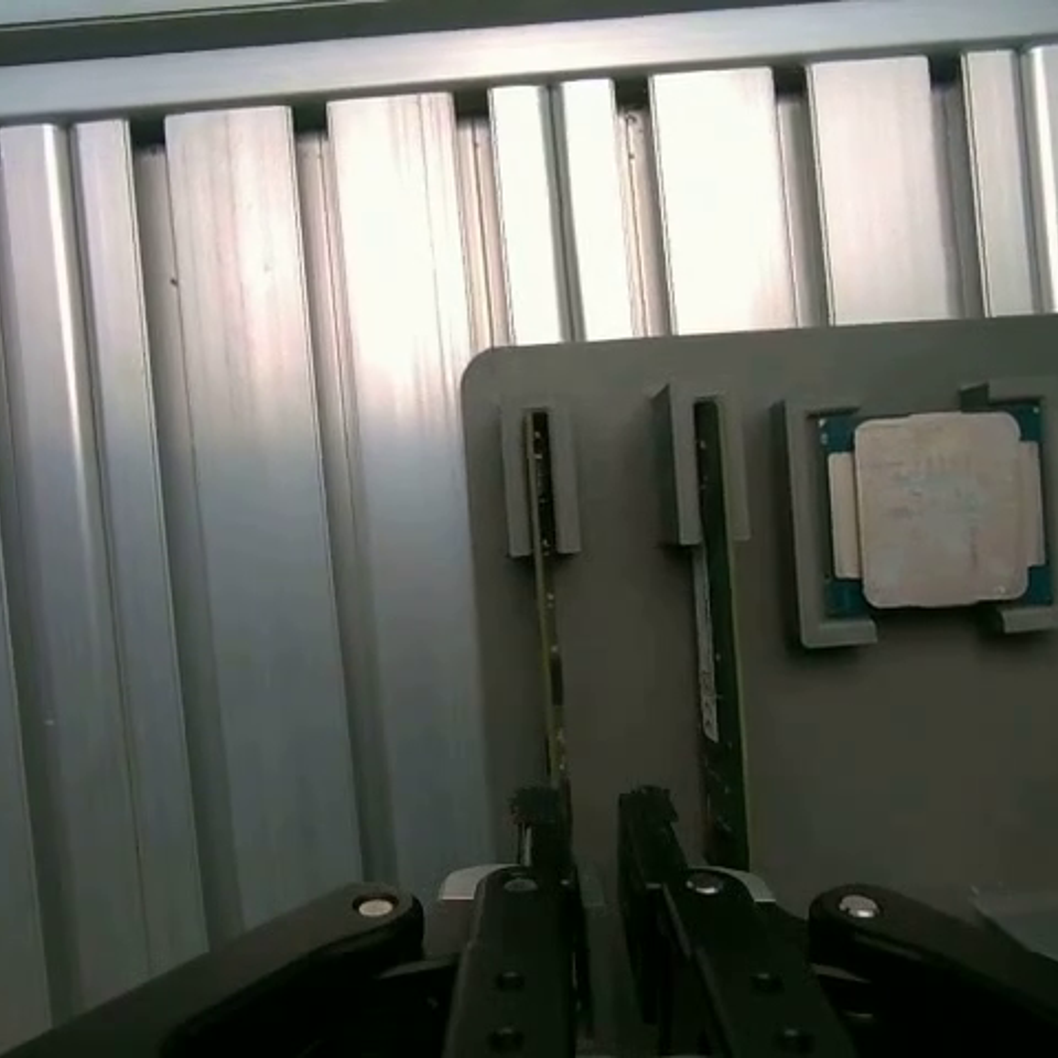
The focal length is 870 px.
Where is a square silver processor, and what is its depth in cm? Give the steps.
Pixel: (942, 490)
Edges: (939, 413), (951, 604)
Span in pixels = sqrt((951 - 939)^2 + (604 - 413)^2) = 191 px
Actual span ≈ 4.3 cm
Distance from the camera = focal length * actual span / span in pixels = 870 * 4.3 / 191 = 19.6 cm
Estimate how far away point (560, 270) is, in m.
0.214
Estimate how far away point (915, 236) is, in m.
0.215
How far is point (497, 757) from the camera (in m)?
0.209
